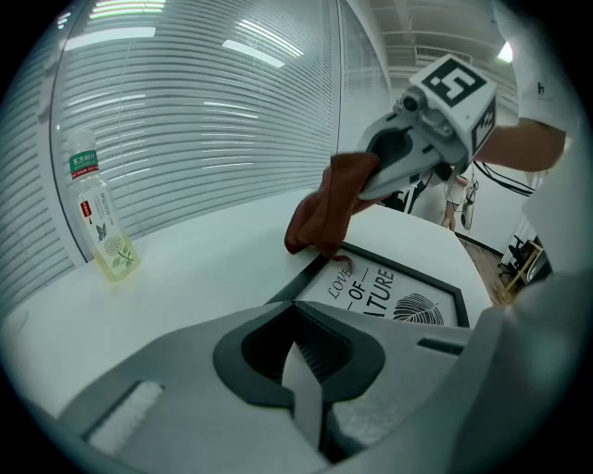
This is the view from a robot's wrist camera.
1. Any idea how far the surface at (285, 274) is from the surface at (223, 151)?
38.0 centimetres
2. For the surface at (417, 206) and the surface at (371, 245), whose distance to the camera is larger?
The surface at (417, 206)
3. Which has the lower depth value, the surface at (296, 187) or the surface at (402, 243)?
The surface at (402, 243)
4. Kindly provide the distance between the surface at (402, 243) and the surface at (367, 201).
15.3 centimetres
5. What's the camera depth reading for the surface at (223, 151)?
32.9 centimetres
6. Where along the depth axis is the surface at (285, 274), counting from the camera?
16.6 centimetres
